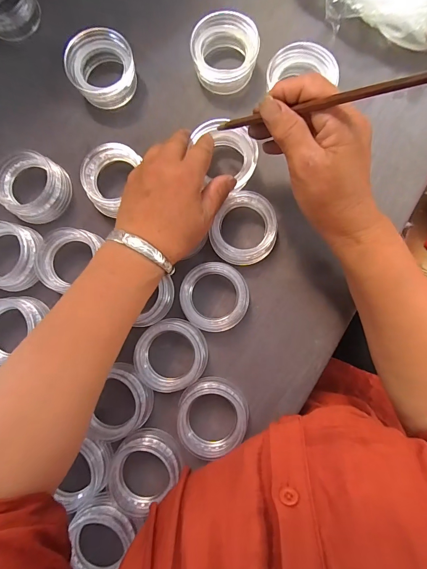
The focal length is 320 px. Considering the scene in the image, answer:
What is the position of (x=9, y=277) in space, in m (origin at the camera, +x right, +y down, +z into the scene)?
(-0.193, -0.007, 0.303)

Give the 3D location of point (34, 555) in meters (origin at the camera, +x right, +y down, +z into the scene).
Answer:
(-0.102, 0.154, 0.183)

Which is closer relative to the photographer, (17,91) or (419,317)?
(419,317)

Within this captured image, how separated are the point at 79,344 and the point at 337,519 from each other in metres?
0.200

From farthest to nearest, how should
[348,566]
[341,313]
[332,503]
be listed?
[341,313] > [332,503] > [348,566]

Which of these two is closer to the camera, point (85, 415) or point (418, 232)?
point (85, 415)

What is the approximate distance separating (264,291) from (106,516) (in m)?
0.252

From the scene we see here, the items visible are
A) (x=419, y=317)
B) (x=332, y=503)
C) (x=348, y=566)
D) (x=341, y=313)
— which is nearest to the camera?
(x=348, y=566)

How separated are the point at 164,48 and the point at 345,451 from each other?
17.05 inches

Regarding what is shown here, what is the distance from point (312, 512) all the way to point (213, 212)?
0.755 ft

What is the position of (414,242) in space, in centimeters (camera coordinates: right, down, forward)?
(34.0, -7.1, 54.2)

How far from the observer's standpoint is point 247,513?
204 mm

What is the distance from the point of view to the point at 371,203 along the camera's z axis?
241mm

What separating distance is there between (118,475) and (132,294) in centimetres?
17.4

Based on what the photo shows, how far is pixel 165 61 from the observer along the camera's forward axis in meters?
0.356

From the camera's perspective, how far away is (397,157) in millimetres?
335

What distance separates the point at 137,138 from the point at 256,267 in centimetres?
18.6

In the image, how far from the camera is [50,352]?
0.217 meters

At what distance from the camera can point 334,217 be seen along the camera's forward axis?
0.773ft

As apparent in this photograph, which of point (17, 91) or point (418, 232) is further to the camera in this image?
point (418, 232)

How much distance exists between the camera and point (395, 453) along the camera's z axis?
0.223 meters

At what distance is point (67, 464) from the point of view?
0.236 m

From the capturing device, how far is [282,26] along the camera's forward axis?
36.6 cm
